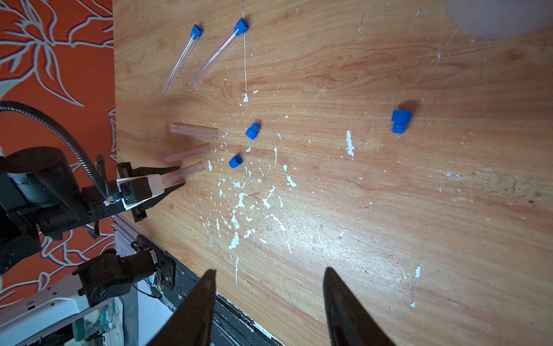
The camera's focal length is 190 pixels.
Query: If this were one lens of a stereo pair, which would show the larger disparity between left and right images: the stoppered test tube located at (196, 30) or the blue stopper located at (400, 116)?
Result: the blue stopper
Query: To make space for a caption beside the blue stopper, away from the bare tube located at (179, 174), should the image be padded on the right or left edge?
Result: right
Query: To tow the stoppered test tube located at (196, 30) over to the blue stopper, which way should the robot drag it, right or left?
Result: right
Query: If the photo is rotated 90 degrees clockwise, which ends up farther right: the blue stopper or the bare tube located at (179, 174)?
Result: the blue stopper
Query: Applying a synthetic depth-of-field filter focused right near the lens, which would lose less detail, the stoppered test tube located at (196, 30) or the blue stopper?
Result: the blue stopper
